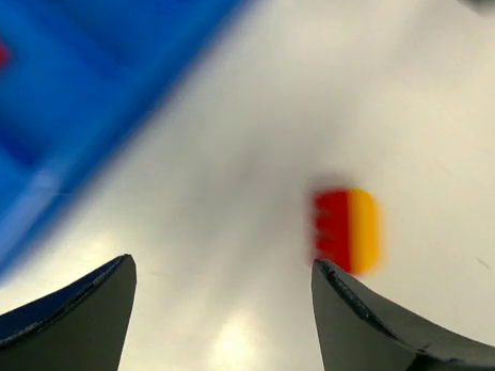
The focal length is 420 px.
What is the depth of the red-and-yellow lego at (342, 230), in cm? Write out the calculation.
Actual span ~ 4.7 cm
Edge pixels: (315, 230), (378, 230)
Span in the image = 378 - 315 = 63 px
Distance from the camera = focal length * actual span / span in the image = 420 * 4.7 / 63 = 31.3 cm
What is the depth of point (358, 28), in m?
0.336
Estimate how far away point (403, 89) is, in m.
0.341
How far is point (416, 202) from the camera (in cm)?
34.1
